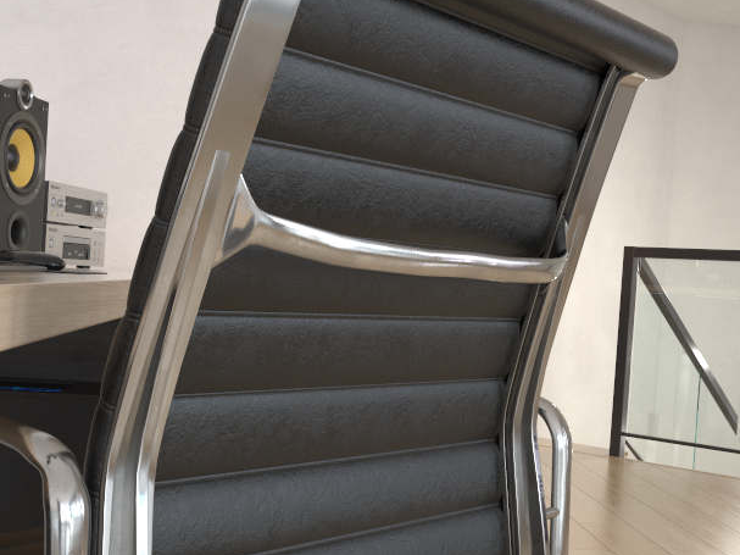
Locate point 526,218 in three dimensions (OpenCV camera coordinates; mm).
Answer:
(133, -50, 926)

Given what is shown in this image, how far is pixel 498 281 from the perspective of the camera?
817 millimetres

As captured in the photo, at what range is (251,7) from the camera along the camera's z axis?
612 mm

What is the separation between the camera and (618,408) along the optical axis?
5.12 meters

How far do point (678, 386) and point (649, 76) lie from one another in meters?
4.26

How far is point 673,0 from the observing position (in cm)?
709

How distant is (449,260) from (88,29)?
7.37 ft

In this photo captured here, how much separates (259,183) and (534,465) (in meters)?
0.45

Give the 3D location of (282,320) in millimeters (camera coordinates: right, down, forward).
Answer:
(-61, 30, 749)

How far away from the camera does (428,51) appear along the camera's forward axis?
2.48 feet

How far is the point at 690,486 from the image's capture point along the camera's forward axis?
4442 millimetres

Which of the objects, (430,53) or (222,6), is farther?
(430,53)

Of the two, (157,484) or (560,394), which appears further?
(560,394)

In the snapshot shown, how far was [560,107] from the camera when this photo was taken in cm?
90

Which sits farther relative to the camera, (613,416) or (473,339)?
(613,416)

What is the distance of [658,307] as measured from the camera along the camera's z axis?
5040 mm

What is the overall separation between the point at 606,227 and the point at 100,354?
5.20 metres

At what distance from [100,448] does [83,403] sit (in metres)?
1.34

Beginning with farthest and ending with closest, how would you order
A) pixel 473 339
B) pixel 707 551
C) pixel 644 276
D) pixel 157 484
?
pixel 644 276 → pixel 707 551 → pixel 473 339 → pixel 157 484

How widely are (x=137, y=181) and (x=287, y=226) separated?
7.23ft

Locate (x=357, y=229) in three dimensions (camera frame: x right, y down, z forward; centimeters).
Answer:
(-1, -3, 77)

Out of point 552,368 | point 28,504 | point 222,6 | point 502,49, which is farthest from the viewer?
point 552,368

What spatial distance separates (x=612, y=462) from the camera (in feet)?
16.2
